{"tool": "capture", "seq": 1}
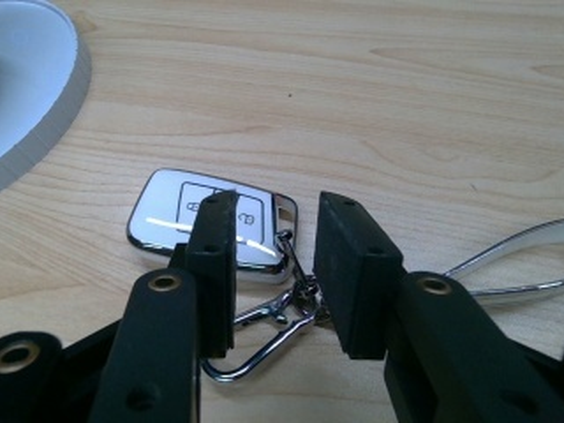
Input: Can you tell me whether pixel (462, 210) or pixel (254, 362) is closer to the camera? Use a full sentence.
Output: Comparing how far pixel (462, 210) and pixel (254, 362) are from the camera, the nearer is pixel (254, 362).
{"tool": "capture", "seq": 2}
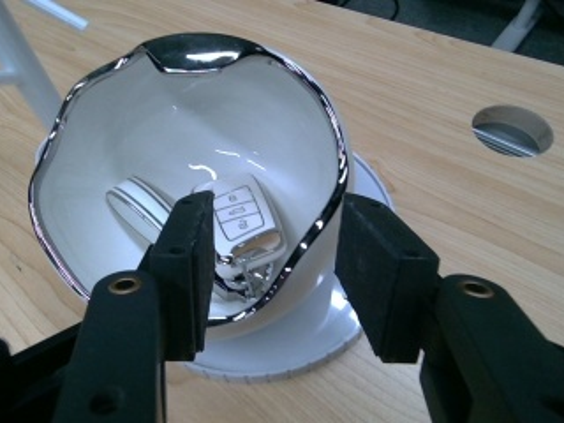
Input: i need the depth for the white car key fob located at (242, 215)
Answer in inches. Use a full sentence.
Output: From the lens, the white car key fob located at (242, 215) is about 7.4 inches away.
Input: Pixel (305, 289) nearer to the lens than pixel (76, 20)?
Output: yep
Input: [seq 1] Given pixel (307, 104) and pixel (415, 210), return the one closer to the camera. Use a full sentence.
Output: Of pixel (307, 104) and pixel (415, 210), the shallower in depth is pixel (415, 210).
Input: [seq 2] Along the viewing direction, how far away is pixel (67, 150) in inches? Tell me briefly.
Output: The range from the camera to pixel (67, 150) is 6.6 inches.
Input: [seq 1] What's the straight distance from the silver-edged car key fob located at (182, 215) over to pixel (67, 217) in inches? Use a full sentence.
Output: A string stretched from the silver-edged car key fob located at (182, 215) to pixel (67, 217) would measure 2.5 inches.
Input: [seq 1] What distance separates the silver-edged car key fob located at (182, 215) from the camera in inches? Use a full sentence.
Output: The estimated depth of the silver-edged car key fob located at (182, 215) from the camera is 5.7 inches.
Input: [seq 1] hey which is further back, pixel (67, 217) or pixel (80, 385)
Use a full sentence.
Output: From the camera's viewpoint, the farther of pixel (67, 217) and pixel (80, 385) is pixel (67, 217).
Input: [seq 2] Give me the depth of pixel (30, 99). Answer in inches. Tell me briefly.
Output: The camera sees pixel (30, 99) at a depth of 8.5 inches.
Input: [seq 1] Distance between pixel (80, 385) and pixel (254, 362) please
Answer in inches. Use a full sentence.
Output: The actual distance between pixel (80, 385) and pixel (254, 362) is close to 3.0 inches.
